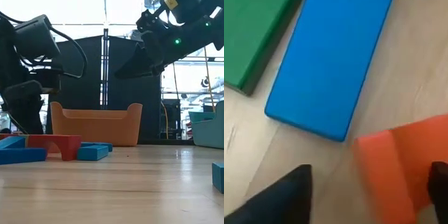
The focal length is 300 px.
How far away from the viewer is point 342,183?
0.116 metres

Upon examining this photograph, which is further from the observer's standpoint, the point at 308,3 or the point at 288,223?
the point at 308,3

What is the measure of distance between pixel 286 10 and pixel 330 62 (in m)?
0.026

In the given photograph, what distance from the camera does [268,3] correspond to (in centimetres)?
11.0

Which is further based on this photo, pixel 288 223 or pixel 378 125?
pixel 378 125

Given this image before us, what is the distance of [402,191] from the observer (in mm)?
90

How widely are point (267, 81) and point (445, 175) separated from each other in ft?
0.241

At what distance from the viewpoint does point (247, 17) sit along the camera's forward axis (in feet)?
0.355

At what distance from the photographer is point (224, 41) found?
0.106 meters

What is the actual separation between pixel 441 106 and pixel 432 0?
0.045 meters

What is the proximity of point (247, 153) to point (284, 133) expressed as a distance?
0.016m

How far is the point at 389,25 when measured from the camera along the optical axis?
12.5cm

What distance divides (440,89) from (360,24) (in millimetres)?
42

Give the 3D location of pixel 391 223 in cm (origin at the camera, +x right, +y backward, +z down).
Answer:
(1.7, -8.8, 3.3)

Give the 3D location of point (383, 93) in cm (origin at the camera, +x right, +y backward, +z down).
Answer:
(1.9, -12.1, -0.7)

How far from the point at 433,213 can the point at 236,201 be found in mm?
76

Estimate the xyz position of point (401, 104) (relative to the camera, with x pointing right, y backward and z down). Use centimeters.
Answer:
(2.6, -12.1, -0.3)

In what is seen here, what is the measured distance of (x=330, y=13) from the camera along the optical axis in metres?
0.110

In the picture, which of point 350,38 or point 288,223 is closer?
point 288,223

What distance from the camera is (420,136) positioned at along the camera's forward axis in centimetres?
10.1

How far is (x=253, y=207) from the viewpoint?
0.071 m
